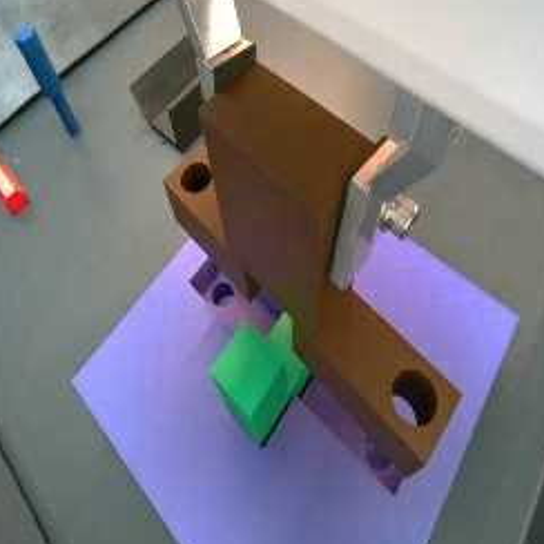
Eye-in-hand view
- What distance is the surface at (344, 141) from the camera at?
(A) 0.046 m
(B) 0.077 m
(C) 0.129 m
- C
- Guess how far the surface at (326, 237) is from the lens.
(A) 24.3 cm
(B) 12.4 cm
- B
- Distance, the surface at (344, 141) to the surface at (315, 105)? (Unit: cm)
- 1.8 cm
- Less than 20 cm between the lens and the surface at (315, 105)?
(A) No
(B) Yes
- B
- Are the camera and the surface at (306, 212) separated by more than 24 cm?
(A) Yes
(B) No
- B
